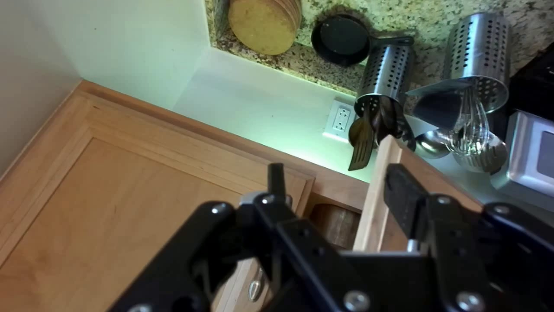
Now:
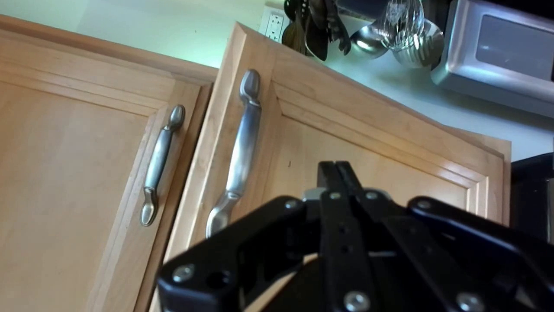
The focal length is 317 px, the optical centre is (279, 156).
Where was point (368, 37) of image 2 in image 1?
[433, 140]
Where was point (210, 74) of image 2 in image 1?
[310, 169]
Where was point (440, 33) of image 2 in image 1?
[503, 144]
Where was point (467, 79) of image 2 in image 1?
[527, 188]
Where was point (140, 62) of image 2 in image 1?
[256, 153]
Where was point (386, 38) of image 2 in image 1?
[451, 143]
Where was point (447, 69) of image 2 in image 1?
[508, 177]
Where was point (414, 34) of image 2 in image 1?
[477, 143]
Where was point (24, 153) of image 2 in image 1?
[158, 220]
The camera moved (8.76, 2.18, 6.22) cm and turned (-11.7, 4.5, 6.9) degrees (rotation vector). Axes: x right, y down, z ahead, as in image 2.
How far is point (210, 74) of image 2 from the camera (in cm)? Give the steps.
Match in image 1: (310, 169)
Lens distortion: small
Without the rotation = (310, 169) rotated by (11.7, -4.5, -6.9) degrees = (283, 102)
Shift in x = 283 - 210 = 73 px
Pixels from centre = 283 - 279 = 4 px
Depth = (focal length * move right - pixels from centre * move ahead) / shift = (317 * 8.76 - 4 * 6.22) / 73 = (2776.92 - 24.88) / 73 = 2752.04 / 73 = 37.7 cm
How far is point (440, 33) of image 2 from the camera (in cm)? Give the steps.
Match in image 1: (503, 144)
Lens distortion: small
Without the rotation = (503, 144) rotated by (11.7, -4.5, -6.9) degrees = (468, 55)
Shift in x = 468 - 440 = 28 px
Pixels from centre = 468 - 279 = 189 px
Depth = (focal length * move right - pixels from centre * move ahead) / shift = (317 * 8.76 - 189 * 6.22) / 28 = (2776.92 - 1175.58) / 28 = 1601.34 / 28 = 57.2 cm
